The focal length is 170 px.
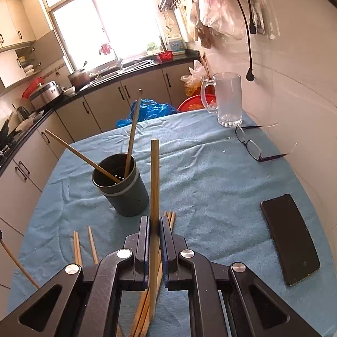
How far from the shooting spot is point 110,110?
1.417m

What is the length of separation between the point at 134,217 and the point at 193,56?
1.372 metres

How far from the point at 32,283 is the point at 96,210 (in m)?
0.249

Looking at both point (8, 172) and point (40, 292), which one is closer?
point (40, 292)

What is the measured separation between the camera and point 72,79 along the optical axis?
4.587ft

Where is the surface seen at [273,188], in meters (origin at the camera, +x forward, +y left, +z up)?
(0.290, -0.215, -0.037)

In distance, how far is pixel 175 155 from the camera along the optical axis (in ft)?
1.367

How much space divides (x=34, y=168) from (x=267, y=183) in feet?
4.510

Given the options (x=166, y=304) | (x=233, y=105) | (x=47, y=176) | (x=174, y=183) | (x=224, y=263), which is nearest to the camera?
(x=166, y=304)

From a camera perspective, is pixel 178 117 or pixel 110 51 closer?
pixel 178 117

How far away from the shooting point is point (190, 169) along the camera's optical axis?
0.373m

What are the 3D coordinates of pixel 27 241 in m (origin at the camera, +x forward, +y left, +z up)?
(0.293, 0.373, -0.192)

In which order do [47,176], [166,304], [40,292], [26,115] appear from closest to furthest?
1. [40,292]
2. [166,304]
3. [47,176]
4. [26,115]

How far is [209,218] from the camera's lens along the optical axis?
0.921 ft

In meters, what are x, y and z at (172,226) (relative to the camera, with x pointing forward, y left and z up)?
(0.281, -0.009, -0.101)

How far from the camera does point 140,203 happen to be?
30.3cm

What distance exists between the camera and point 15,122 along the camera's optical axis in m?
1.161

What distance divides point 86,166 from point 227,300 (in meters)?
0.506

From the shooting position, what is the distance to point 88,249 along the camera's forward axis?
0.887 feet

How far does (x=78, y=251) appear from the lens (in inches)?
10.49

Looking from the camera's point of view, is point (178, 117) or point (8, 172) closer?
point (178, 117)

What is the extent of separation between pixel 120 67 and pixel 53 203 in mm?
1608

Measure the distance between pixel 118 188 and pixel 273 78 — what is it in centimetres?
58.5
